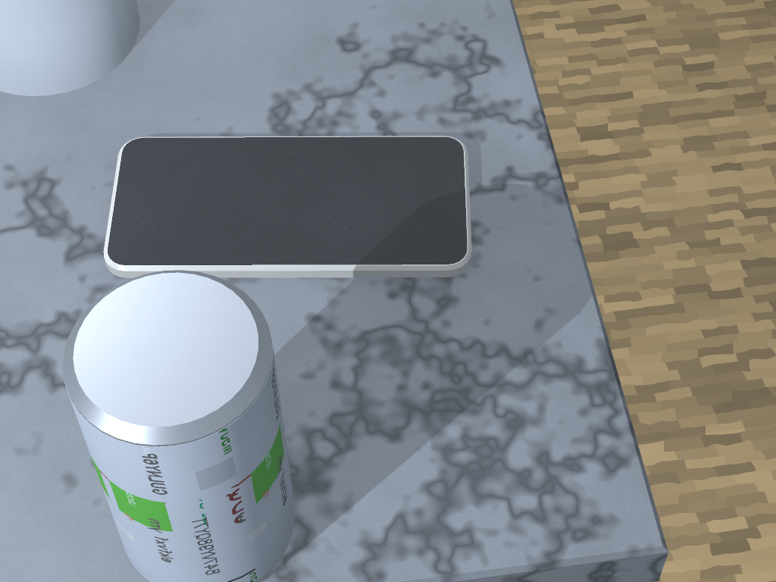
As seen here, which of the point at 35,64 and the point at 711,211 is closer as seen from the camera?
the point at 35,64

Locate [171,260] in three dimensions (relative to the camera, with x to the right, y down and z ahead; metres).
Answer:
(-0.093, -0.013, 0.606)

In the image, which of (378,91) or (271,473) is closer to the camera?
(271,473)

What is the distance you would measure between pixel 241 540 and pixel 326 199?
0.19 metres

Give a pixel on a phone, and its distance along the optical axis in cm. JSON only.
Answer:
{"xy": [291, 207], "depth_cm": 62.2}

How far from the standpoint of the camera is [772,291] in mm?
1669

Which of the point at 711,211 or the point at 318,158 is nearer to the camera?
the point at 318,158

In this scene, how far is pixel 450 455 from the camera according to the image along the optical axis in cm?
55.8

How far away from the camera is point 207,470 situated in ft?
1.46

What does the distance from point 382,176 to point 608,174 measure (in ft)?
3.88

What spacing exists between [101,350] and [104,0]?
0.863 ft

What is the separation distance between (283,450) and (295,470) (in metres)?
0.07

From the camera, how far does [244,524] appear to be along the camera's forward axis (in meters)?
0.48

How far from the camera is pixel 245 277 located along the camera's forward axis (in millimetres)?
608

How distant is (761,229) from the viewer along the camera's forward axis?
5.652ft

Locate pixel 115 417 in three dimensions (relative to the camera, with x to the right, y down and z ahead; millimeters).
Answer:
(-83, 38, 428)

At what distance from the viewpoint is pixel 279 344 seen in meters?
0.59

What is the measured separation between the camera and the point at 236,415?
432 mm
